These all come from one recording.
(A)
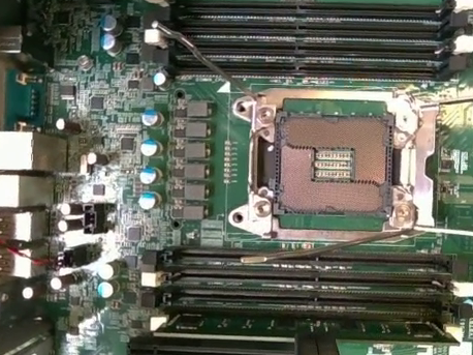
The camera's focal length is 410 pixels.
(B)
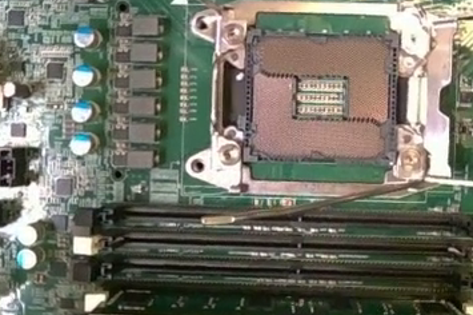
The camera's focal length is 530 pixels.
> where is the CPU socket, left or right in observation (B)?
Right.
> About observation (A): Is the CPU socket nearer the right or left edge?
Right.
